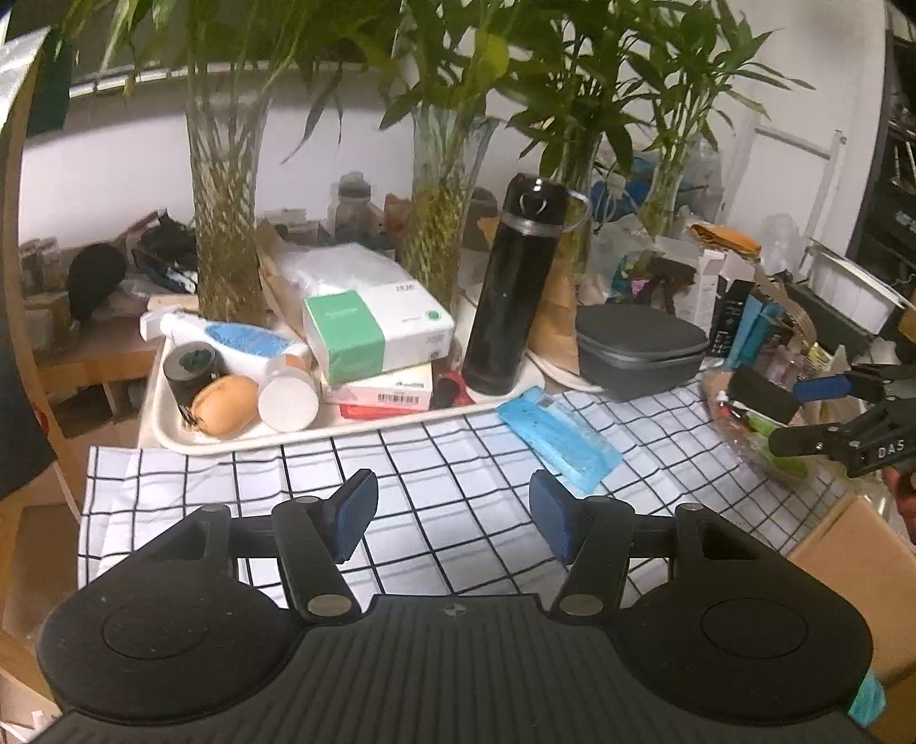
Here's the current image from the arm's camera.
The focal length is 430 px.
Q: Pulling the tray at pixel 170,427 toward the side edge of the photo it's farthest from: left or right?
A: right
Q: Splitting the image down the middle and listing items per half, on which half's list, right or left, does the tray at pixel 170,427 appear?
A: left
